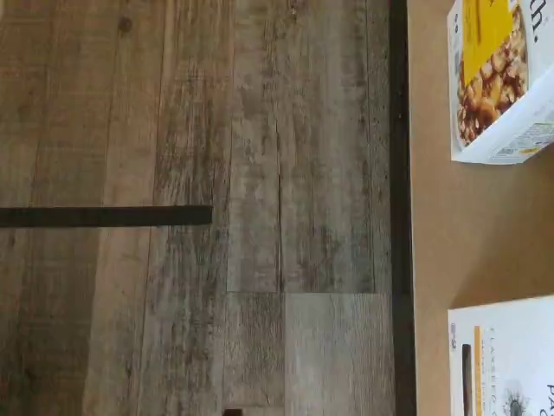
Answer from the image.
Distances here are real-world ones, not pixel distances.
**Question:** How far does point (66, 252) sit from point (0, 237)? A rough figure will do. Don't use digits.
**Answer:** six centimetres

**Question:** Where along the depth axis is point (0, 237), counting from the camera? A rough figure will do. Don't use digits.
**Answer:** forty-seven centimetres

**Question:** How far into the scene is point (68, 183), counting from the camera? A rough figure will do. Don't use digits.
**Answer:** forty-eight centimetres

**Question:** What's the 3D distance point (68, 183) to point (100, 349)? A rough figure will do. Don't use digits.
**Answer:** fifteen centimetres

